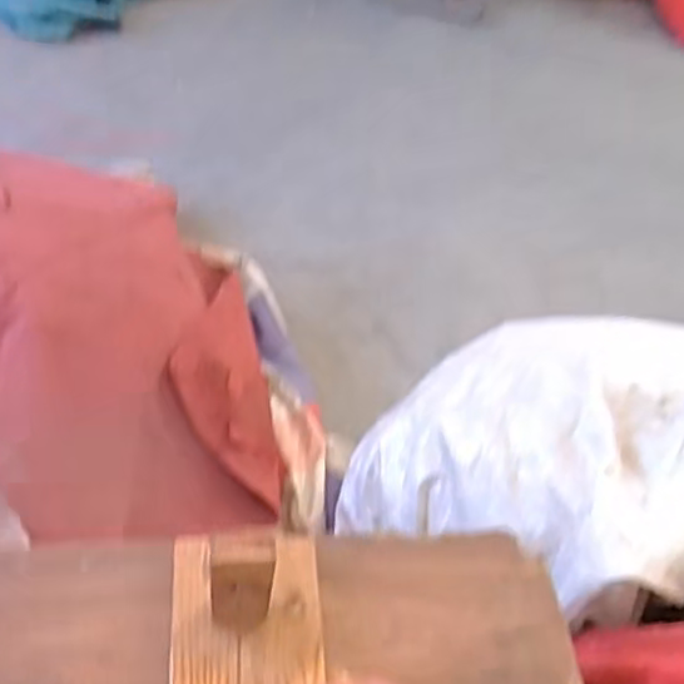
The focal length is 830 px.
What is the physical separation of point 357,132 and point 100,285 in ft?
2.235

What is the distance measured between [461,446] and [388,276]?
18.97 inches

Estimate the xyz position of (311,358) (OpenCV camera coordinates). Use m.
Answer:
(-0.042, 0.025, 1.113)

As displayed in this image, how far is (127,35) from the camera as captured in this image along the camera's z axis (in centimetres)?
159.2

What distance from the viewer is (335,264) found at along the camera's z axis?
48.67 inches

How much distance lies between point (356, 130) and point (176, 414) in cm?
71.8

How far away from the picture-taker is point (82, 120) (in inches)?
55.76

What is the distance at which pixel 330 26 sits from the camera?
5.239 feet

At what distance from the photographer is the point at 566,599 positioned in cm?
65.4

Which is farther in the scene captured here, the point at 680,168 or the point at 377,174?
the point at 680,168

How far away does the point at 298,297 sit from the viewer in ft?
3.885

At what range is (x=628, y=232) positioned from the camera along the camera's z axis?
4.617 ft

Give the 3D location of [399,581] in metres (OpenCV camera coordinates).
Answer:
(0.036, 0.154, 0.523)

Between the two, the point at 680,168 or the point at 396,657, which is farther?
the point at 680,168

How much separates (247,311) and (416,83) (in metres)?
0.698

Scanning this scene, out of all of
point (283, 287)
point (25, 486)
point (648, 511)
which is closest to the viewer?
point (648, 511)

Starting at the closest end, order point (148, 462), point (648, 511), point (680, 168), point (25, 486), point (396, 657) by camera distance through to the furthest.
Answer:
point (396, 657) < point (648, 511) < point (25, 486) < point (148, 462) < point (680, 168)

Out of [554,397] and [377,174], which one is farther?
[377,174]

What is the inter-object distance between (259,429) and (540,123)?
89.8cm

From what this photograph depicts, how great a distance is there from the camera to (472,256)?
125.8 centimetres

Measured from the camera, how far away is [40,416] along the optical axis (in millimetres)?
759

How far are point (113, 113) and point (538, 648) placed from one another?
3.943ft

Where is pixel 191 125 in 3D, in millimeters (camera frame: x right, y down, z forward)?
(-251, -349, 1416)
